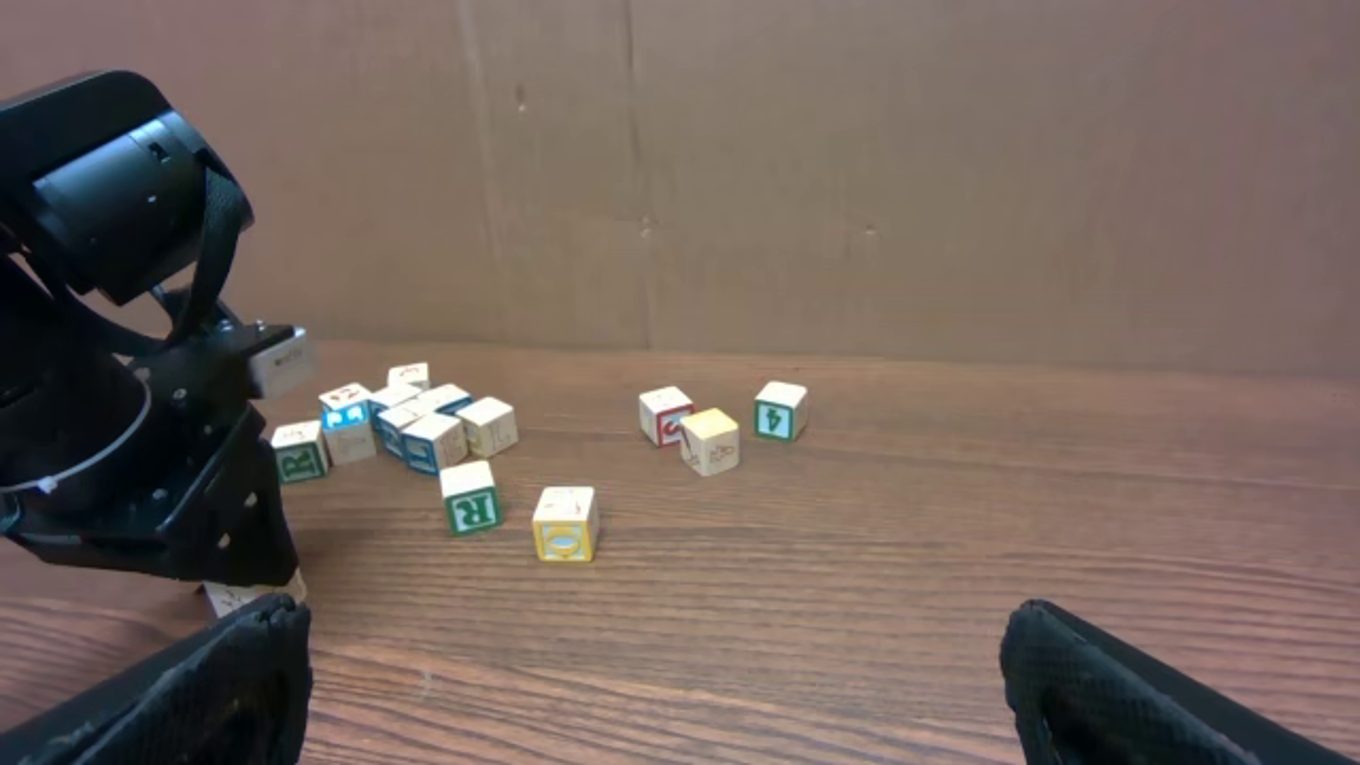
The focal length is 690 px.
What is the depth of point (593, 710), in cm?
29.6
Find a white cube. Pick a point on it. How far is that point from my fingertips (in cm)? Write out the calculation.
Where the fingertips would meet: pixel (672, 632), depth ≈ 9.5 cm
White cube: pixel (489, 415), depth ≈ 48.4 cm
Forward = object depth - fingertip depth = 48.4 - 9.5 = 38.9 cm
Right of the fingertips ≈ -12.9 cm
Down from the fingertips ≈ -1.0 cm
Total distance = sqrt(forward^2 + right^2 + down^2) = sqrt(38.9^2 + (-12.9)^2 + (-1.0)^2) = 41.0 cm
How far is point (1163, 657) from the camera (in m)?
0.31
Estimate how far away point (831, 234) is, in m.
0.57
